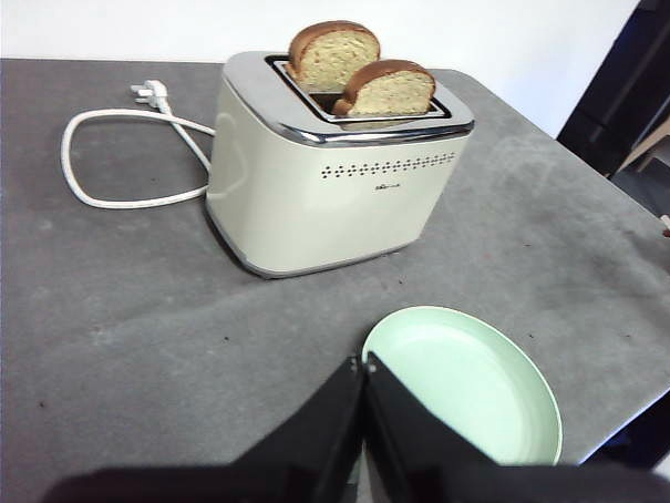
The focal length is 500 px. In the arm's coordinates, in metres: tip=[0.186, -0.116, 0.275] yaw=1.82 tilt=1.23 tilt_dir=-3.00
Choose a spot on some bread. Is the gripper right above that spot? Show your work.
Bread: pixel (387, 89)
Where the gripper would land: below the image
Error right in the image ≈ 0.038 m
Error up in the image ≈ 0.358 m
Image right, in the arm's axes = (cos(yaw), sin(yaw)) = (cos(1.82), sin(1.82)) = (-0.247, 0.969)
Image up, in the arm's axes = (-sin(yaw), cos(yaw)) = (-0.969, -0.247)
Move = error right × image right + error up × image up = 0.038 × (-0.247, 0.969) + 0.358 × (-0.969, -0.247) = (-0.356, -0.052) m
Target = tip + move = (0.186, -0.116) + (-0.356, -0.052) = (-0.170, -0.168) m
Length of the move = √((-0.356)² + (-0.052)²) = 0.360 m
Lined up (within 0.02 m)? 0.360 ≥ 0.02, so no
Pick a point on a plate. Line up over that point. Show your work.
Plate: pixel (486, 388)
Where the gripper would land: below the image
Error right in the image ≈ 0.206 m
Error up in the image ≈ 0.219 m
Image right, in the arm's axes = (cos(yaw), sin(yaw)) = (cos(1.82), sin(1.82)) = (-0.247, 0.969)
Image up, in the arm's axes = (-sin(yaw), cos(yaw)) = (-0.969, -0.247)
Move = error right × image right + error up × image up = 0.206 × (-0.247, 0.969) + 0.219 × (-0.969, -0.247) = (-0.263, 0.146) m
Target = tip + move = (0.186, -0.116) + (-0.263, 0.146) = (-0.077, 0.030) m
Length of the move = √((-0.263)² + 0.146²) = 0.301 m
Already lined up (within 0.02 m)? 0.301 ≥ 0.02, so no
